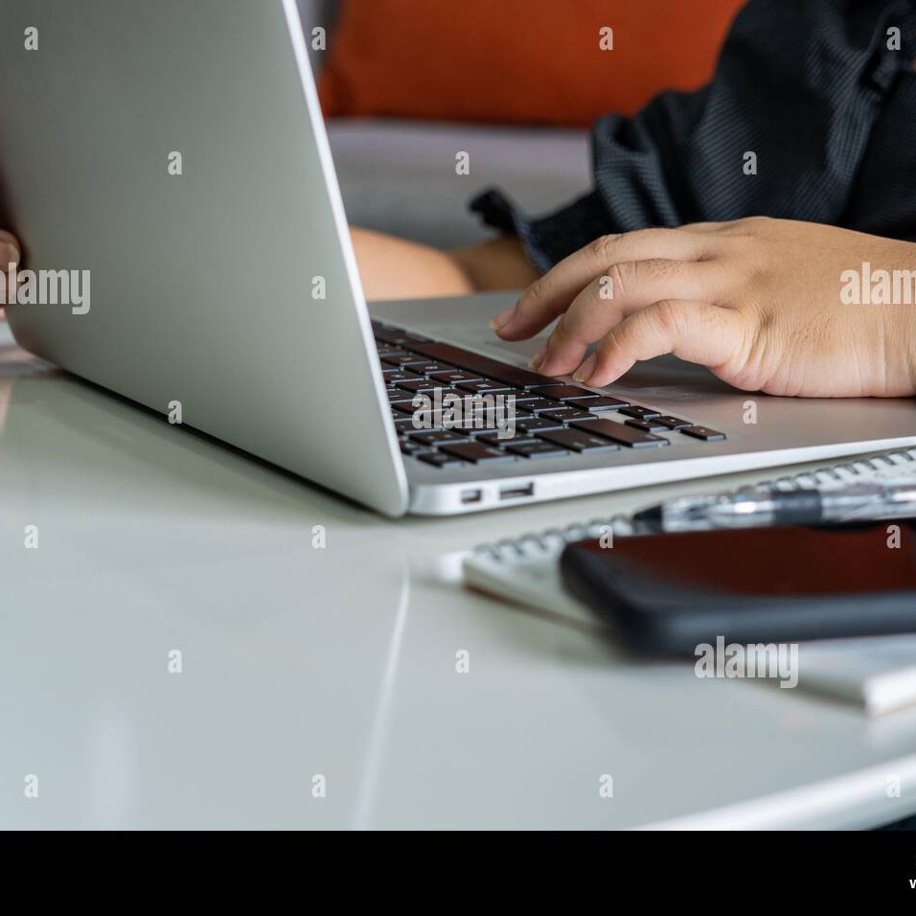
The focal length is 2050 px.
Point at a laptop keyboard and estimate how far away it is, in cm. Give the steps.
Position in the image: (508, 389)
Edges: (388, 386), (721, 439)
Apparent span = sqrt((721 - 388)^2 + (439 - 386)^2) = 337 px
Actual span: about 12.3 cm
Distance from the camera = focal length * actual span / apparent span = 2050 * 12.3 / 337 = 74.8 cm
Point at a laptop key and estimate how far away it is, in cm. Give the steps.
Position in the image: (485, 365)
Edges: (415, 345), (561, 384)
Apparent span = sqrt((561 - 415)^2 + (384 - 345)^2) = 151 px
Actual span: about 6.1 cm
Distance from the camera = focal length * actual span / apparent span = 2050 * 6.1 / 151 = 82.8 cm
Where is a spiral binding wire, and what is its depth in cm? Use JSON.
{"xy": [775, 484], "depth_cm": 68.8}
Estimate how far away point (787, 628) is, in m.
0.579
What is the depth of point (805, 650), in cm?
58.4
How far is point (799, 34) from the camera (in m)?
1.090
